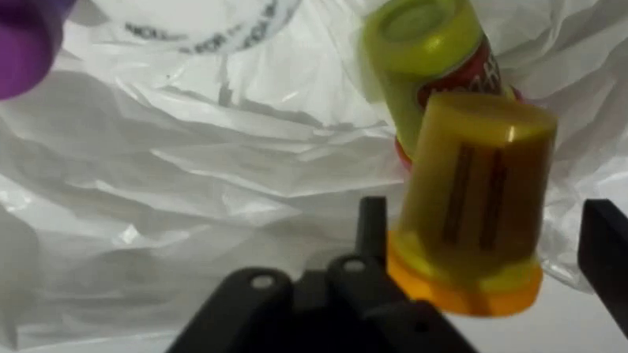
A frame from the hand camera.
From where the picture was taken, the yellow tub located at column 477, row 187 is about 14.4cm away.
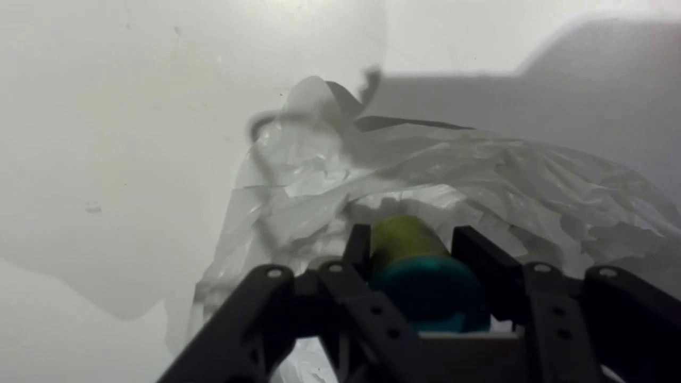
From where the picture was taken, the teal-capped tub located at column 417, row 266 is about 12.9cm away.
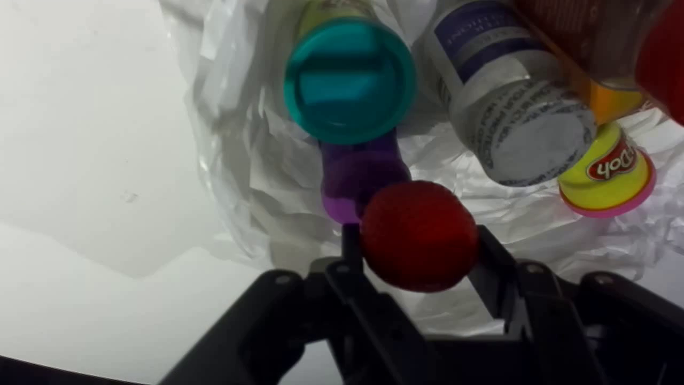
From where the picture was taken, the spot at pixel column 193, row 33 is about 17.8cm away.
